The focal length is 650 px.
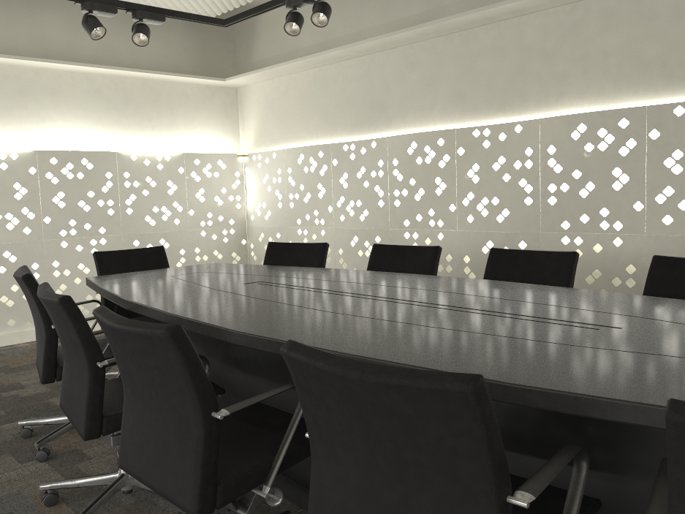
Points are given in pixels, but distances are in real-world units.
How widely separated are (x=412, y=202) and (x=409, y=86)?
0.80 meters

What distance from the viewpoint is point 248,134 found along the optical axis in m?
5.91

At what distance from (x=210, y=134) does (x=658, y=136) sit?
3.77 m

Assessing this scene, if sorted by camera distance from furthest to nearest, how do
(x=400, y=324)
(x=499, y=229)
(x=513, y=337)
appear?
(x=499, y=229)
(x=400, y=324)
(x=513, y=337)

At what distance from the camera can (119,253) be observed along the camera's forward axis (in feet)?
11.9

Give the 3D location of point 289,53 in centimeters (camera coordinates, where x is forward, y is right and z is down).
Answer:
(538, -44, -169)

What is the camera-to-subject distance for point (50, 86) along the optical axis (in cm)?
485

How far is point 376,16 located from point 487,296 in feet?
10.1

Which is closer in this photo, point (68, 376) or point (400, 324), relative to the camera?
point (400, 324)

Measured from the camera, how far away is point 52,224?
4778 mm

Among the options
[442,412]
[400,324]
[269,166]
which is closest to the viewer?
[442,412]

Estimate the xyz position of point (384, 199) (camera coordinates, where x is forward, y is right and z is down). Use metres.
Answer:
(4.64, 0.30, -0.41)

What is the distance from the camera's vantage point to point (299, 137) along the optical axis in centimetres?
539

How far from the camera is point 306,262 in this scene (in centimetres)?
363

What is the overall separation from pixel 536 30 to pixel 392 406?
10.8ft

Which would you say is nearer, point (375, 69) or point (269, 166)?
point (375, 69)

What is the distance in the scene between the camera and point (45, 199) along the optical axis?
15.5ft

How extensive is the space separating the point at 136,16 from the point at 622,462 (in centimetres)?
329

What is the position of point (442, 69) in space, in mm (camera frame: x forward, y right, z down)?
(4257, 657, -1233)

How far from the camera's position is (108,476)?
221 cm

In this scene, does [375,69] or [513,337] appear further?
[375,69]

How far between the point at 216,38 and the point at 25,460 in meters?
4.23

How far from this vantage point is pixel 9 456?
2.65m
